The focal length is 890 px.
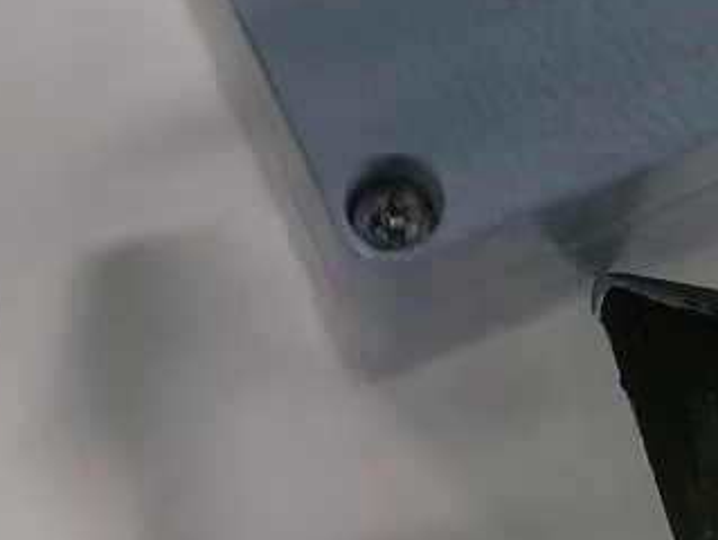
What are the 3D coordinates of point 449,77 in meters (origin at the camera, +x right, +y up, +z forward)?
(0.007, 0.016, 0.075)

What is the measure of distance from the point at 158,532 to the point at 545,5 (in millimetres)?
88

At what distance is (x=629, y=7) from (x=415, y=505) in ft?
0.238

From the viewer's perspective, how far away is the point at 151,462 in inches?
4.99

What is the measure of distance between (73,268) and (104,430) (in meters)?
0.027

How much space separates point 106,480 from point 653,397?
0.075 metres

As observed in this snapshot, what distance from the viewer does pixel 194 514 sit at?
0.125m

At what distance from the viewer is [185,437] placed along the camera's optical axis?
5.04 inches

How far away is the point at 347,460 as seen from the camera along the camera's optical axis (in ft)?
0.414

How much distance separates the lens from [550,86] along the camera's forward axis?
0.076 metres

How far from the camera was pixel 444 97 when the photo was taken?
0.075m

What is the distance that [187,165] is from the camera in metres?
0.142

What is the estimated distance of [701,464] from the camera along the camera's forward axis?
8.8 cm

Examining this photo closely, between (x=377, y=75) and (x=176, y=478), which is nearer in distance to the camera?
(x=377, y=75)

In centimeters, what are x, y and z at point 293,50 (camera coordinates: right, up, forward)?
(-0.6, 1.9, 7.5)

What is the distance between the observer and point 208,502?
0.125 m

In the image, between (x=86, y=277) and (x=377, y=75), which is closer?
(x=377, y=75)

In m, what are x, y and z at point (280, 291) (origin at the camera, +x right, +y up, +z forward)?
(-0.012, -0.003, 0.135)
